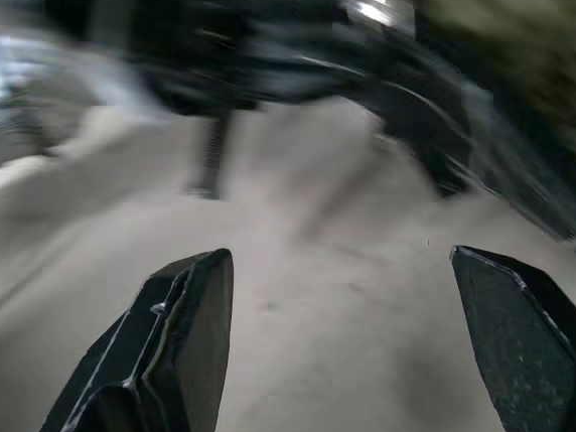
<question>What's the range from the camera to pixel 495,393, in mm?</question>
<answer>Around 79 millimetres</answer>
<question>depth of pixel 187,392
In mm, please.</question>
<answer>Around 65 millimetres</answer>
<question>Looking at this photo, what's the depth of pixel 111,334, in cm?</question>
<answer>Around 6.3 centimetres</answer>
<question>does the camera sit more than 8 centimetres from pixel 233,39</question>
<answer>Yes</answer>
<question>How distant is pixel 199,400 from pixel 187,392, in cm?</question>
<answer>Around 0.7 centimetres</answer>
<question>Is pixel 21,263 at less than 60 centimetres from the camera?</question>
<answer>Yes</answer>
